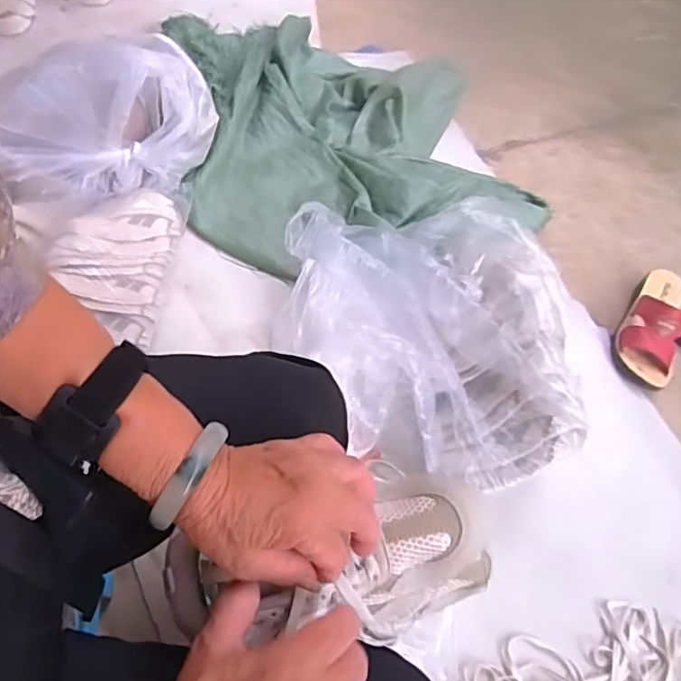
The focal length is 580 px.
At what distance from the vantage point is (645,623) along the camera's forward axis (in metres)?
0.833

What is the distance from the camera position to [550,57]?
4.745ft

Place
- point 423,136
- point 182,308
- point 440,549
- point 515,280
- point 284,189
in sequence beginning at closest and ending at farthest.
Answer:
point 440,549, point 515,280, point 182,308, point 284,189, point 423,136

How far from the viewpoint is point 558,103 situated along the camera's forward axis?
137.6 cm

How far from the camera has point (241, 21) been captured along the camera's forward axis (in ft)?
4.401

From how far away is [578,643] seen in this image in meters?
0.800

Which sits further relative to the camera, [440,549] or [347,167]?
[347,167]

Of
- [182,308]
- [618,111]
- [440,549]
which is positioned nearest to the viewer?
[440,549]

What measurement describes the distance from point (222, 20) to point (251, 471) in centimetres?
132.3

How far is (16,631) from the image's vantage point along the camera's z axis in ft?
0.847

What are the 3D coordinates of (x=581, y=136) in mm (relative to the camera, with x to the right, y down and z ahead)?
(466, -411, 1337)

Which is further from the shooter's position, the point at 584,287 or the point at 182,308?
the point at 584,287

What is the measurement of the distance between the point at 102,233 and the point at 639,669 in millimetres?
908

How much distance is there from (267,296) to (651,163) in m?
0.862

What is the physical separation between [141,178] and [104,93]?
161 millimetres

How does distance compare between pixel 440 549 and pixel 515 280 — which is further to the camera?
pixel 515 280

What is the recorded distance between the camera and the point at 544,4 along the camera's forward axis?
5.053 ft

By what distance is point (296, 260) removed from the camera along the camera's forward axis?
3.216ft

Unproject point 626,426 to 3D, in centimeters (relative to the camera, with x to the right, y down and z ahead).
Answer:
(41.1, 13.4, 96.9)

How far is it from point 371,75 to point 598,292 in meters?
0.613

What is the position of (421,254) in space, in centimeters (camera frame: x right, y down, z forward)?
(10.2, -12.0, 87.3)

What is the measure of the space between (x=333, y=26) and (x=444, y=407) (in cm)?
101.2

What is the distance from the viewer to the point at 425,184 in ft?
3.460
